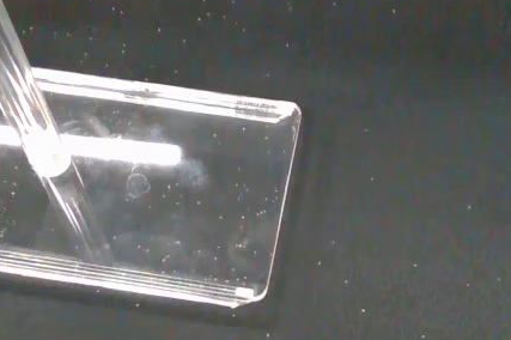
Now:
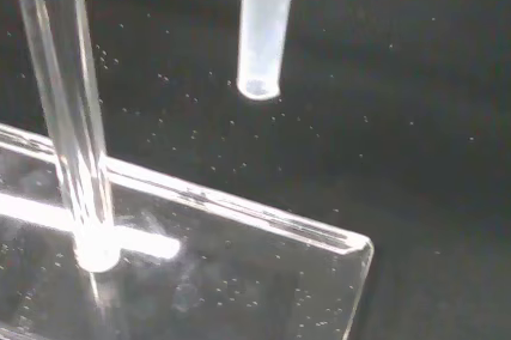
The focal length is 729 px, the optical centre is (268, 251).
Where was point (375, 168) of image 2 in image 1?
[297, 35]
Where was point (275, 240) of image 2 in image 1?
[211, 120]
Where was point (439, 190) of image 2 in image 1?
[359, 46]
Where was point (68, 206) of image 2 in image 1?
[11, 121]
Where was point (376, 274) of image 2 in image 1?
[309, 136]
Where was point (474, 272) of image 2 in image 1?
[397, 117]
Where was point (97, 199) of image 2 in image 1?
[34, 109]
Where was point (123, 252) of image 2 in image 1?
[74, 155]
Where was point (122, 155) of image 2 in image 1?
[58, 64]
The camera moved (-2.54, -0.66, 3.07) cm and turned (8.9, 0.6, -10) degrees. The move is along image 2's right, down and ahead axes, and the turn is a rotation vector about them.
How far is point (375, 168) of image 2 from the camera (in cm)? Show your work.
Match in image 1: (297, 35)
Lens distortion: small
Without the rotation = (297, 35) rotated by (-8.9, -0.6, 10) degrees = (315, 161)
Disparity in x = 315 − 375 = -60 px
Pixels from centre = 315 − 268 = 47 px
Depth = (focal length × move right − pixels from centre × move ahead) ÷ disparity = (729 × (-2.54) − 47 × 3.07) ÷ (-60) = (-1851.66 − 144.29) ÷ (-60) = -1995.95 ÷ (-60) = 33.3 cm
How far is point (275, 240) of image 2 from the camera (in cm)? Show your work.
Match in image 1: (211, 120)
Lens distortion: small
Without the rotation = (211, 120) rotated by (-8.9, -0.6, 10) degrees = (218, 226)
Disparity in x = 218 − 275 = -57 px
Pixels from centre = 218 − 268 = -50 px
Depth = (focal length × move right − pixels from centre × move ahead) ÷ disparity = (729 × (-2.54) − (-50) × 3.07) ÷ (-57) = (-1851.66 − (-153.5)) ÷ (-57) = -1698.16 ÷ (-57) = 29.8 cm
